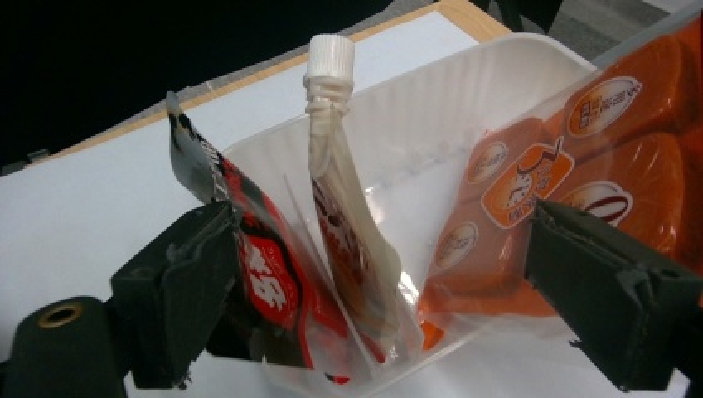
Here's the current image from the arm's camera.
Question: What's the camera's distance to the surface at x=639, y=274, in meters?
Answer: About 0.062m from the camera.

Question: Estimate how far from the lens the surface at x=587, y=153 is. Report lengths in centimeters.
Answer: Maybe 16.7cm.

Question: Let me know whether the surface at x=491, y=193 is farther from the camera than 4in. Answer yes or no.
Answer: Yes

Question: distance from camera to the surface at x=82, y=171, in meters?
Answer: Estimated at 0.334m.

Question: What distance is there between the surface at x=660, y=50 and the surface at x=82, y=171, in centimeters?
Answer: About 43.0cm.

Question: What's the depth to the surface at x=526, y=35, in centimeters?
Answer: About 23.9cm from the camera.

